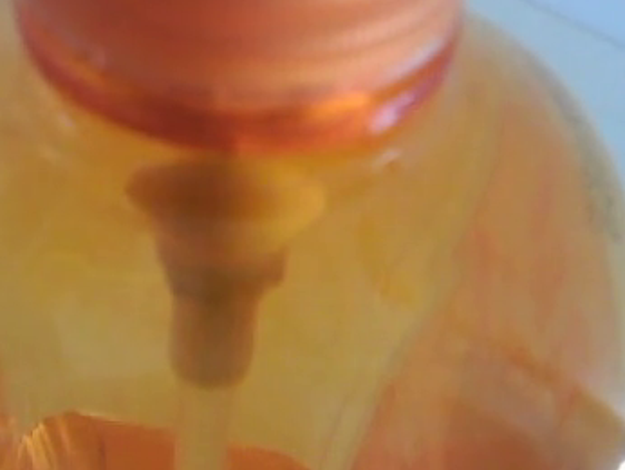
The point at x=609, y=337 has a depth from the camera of forty-three centimetres.
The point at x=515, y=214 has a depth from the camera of forty-four centimetres.
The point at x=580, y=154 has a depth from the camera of forty-nine centimetres.
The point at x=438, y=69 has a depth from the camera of forty-eight centimetres.
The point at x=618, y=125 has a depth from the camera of fifty-three centimetres.
